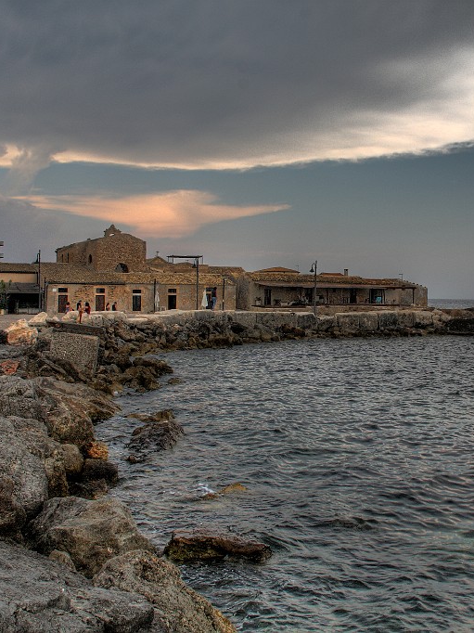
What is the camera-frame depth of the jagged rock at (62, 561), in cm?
553.9
